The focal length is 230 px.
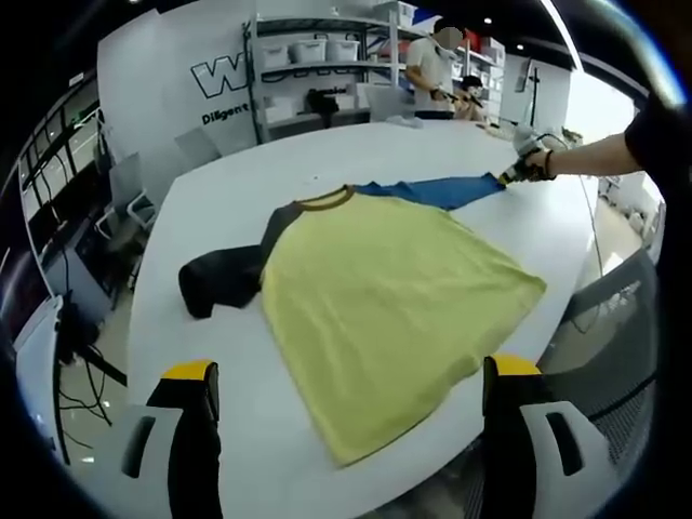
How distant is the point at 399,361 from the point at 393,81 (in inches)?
108.45

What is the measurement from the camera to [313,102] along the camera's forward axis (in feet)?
6.359

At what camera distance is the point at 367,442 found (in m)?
0.158

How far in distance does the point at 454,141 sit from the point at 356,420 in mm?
1078

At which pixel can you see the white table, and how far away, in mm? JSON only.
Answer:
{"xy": [216, 216], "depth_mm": 461}

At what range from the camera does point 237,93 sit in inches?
69.60

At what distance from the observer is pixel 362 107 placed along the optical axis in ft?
6.949

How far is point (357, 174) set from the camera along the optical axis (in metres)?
0.566

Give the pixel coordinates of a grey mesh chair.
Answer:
[611,335]

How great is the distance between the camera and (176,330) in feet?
0.813

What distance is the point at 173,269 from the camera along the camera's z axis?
33.9cm

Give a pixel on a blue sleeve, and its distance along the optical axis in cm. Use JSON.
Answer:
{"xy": [438, 191], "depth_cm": 47.7}

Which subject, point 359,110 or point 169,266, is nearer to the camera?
point 169,266

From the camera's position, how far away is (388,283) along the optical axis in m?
0.298

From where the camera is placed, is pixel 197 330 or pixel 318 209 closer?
pixel 197 330

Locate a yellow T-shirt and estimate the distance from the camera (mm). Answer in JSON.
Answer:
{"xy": [389, 303], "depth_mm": 276}

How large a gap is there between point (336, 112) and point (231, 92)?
120.6 centimetres

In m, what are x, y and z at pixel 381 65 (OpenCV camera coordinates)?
(0.319, -2.063, 1.776)

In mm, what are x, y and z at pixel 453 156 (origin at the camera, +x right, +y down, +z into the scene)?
(361, -363, 692)

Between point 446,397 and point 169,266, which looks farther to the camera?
point 169,266

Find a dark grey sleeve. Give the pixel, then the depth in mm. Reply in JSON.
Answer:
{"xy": [222, 279], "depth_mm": 286}

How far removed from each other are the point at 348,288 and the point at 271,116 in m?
2.037
